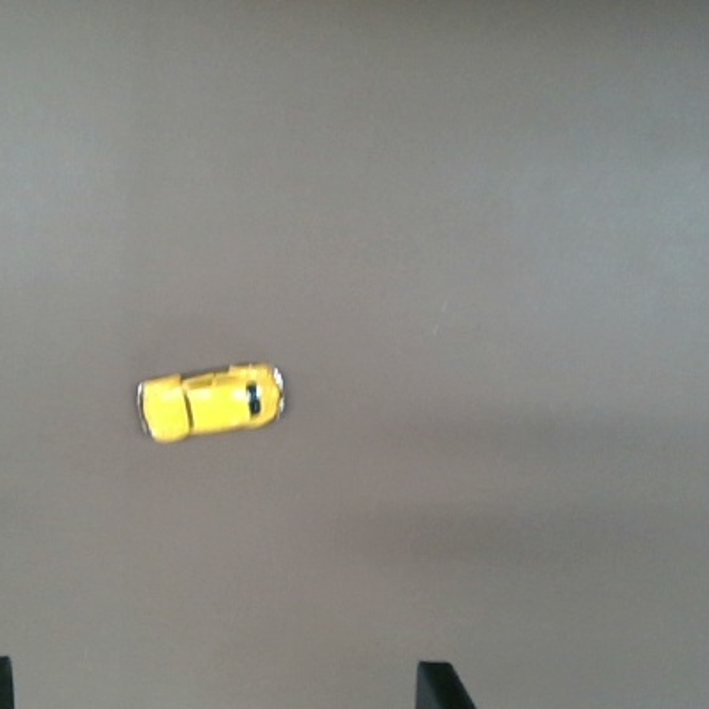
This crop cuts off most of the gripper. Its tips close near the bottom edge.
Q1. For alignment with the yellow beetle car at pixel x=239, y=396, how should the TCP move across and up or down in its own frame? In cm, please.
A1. It's 0.6cm left and 4.1cm up in the gripper's frame.

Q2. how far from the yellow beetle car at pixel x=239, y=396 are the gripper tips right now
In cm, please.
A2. Distance is 35.7cm.

